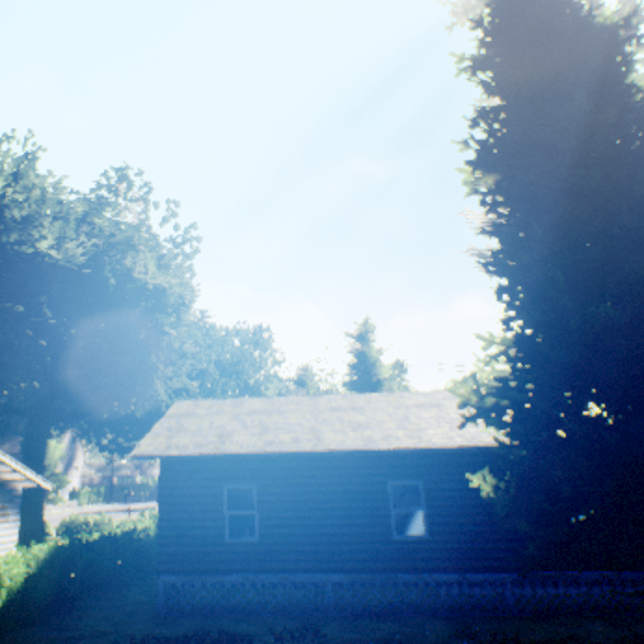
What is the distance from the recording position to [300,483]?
758 inches

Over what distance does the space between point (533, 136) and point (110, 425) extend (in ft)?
98.5

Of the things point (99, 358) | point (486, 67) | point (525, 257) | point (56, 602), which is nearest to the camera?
point (525, 257)

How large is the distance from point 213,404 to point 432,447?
9292mm

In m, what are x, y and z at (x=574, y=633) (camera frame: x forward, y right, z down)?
(16.98, 6.05, 7.56)

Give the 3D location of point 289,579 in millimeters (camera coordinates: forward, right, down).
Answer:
(18728, -1122, 7469)

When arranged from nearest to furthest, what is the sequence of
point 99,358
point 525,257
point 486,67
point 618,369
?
point 618,369, point 525,257, point 486,67, point 99,358

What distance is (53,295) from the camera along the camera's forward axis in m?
30.4

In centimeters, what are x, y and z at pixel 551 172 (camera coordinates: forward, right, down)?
(1683, 612, -416)

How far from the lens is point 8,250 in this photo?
2948 centimetres

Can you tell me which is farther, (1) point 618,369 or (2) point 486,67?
(2) point 486,67

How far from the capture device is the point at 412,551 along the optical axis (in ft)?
62.1

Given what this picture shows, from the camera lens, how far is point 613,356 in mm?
15305

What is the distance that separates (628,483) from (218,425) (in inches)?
483

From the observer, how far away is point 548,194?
635 inches

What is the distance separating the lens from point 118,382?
3689 centimetres

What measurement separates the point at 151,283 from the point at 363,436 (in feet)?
60.3

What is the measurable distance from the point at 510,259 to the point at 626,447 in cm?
503

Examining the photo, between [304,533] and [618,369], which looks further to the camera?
[304,533]

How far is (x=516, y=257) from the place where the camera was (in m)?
17.6

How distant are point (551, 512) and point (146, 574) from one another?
57.5 feet

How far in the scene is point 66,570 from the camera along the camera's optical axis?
1961cm
